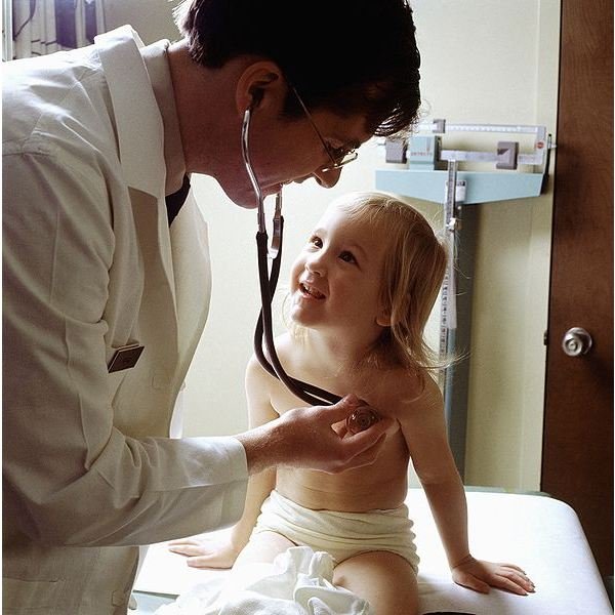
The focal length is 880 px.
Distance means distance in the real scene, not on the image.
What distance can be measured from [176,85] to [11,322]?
41 centimetres

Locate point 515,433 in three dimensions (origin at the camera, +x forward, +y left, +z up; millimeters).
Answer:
(2582, -611, -370)

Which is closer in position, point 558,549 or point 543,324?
point 558,549

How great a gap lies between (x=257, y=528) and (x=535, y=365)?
124cm

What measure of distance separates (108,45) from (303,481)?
804 millimetres

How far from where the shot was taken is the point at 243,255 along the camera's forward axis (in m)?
2.75

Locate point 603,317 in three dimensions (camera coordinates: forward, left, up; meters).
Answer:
(2.42, -0.82, -0.03)

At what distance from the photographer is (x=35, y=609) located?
41.6 inches

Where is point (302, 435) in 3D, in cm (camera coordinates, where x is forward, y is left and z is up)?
(113, 1, -16)

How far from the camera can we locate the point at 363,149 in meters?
2.61

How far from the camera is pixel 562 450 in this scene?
8.24ft

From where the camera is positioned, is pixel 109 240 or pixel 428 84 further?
pixel 428 84

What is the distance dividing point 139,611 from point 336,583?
321 mm

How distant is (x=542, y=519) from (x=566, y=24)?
1363 mm

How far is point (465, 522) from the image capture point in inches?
58.4

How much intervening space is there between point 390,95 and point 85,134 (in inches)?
15.7

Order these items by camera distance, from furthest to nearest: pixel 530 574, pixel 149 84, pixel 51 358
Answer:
pixel 530 574
pixel 149 84
pixel 51 358

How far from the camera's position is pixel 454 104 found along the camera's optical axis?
249 cm

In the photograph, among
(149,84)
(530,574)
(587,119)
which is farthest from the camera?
(587,119)

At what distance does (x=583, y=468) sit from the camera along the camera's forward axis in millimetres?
2494

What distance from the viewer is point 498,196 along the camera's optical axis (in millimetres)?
2406

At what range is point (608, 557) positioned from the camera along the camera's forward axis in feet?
8.20

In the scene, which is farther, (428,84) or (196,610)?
(428,84)
